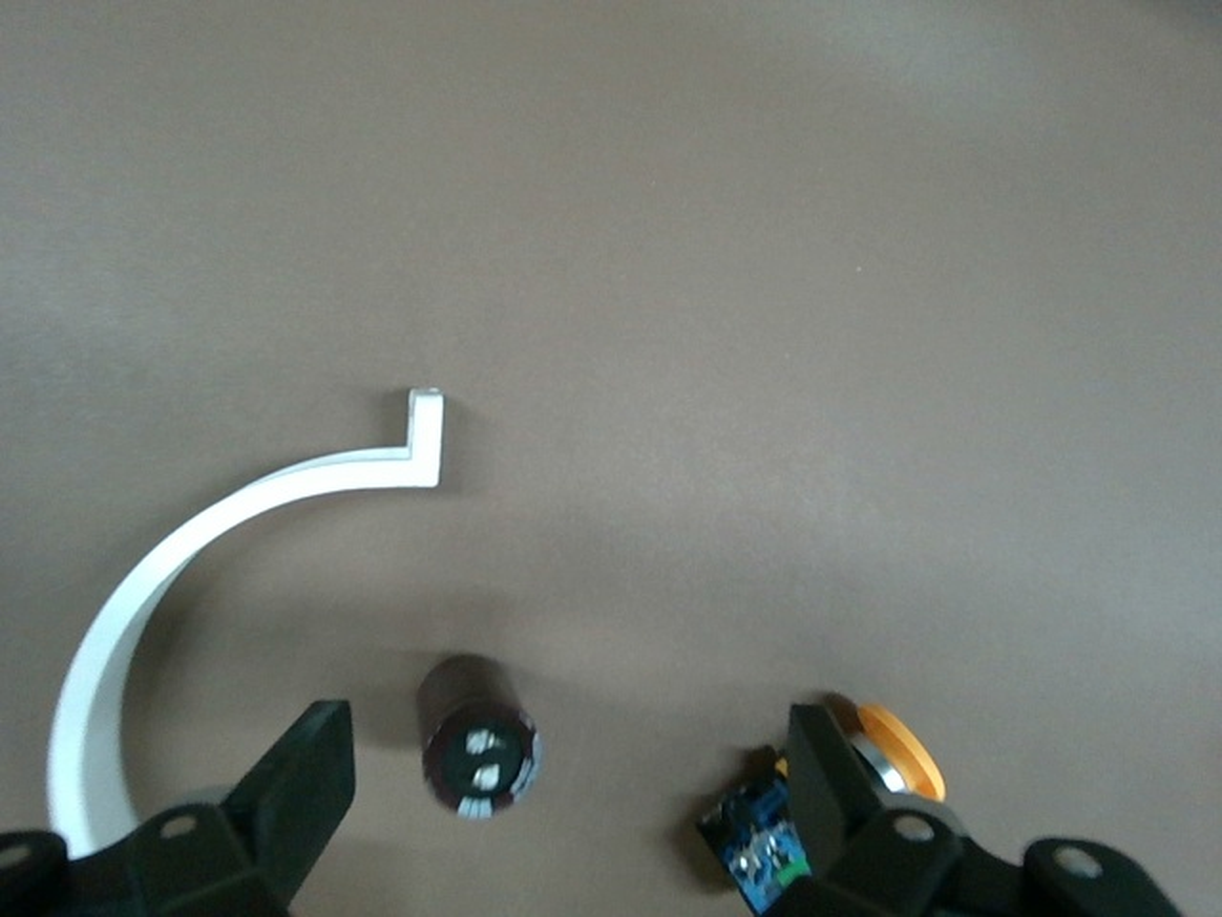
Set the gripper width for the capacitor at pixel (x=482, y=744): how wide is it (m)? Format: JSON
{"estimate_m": 0.027}
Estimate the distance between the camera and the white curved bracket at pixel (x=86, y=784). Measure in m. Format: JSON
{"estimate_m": 0.182}
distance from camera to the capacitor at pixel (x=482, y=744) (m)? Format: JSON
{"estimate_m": 0.186}
